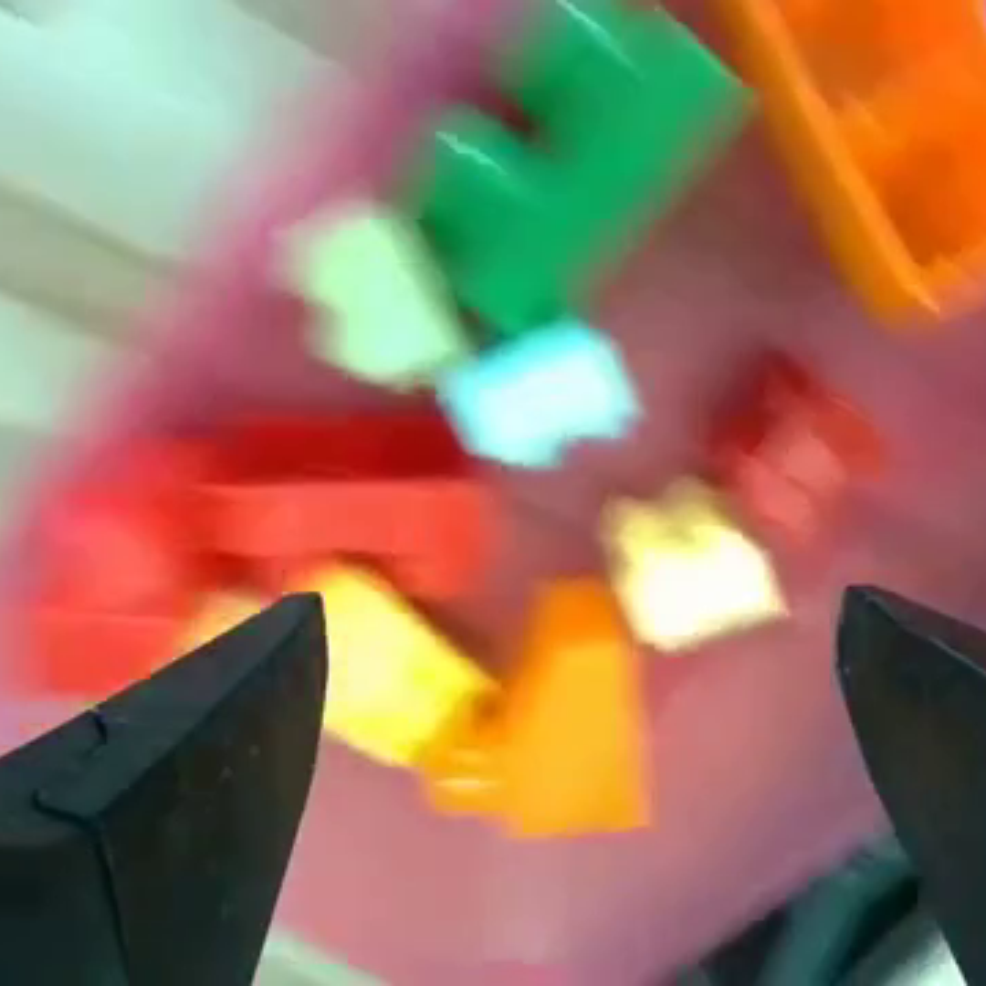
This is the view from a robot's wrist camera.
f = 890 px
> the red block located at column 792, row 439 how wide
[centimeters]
3.2 cm
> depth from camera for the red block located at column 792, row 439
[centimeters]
19.2 cm
